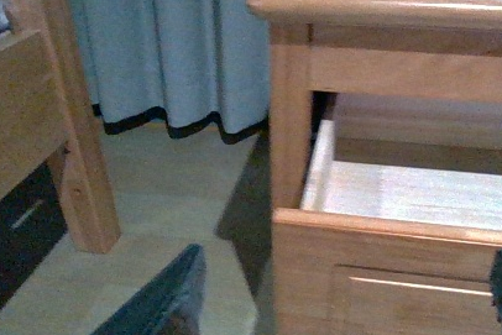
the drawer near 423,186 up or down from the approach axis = down
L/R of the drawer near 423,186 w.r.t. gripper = right
